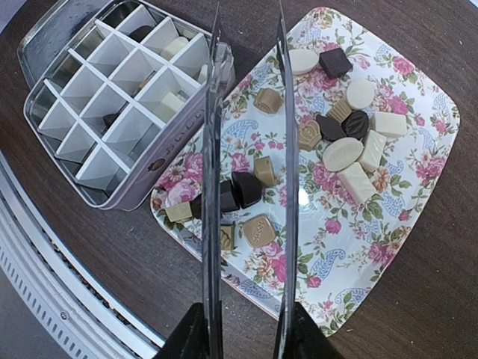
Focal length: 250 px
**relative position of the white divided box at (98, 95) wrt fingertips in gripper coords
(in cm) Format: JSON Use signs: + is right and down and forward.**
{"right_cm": -13.9, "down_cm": -7.6, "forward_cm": 15.7}

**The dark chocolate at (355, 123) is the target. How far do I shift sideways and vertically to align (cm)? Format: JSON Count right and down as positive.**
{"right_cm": 10.2, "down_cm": -4.6}

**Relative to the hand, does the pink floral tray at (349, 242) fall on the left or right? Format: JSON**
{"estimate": "right"}

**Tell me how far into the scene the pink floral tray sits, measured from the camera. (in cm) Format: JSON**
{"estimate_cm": 21.4}

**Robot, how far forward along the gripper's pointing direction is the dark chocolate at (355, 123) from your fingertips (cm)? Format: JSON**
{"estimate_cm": 15.4}

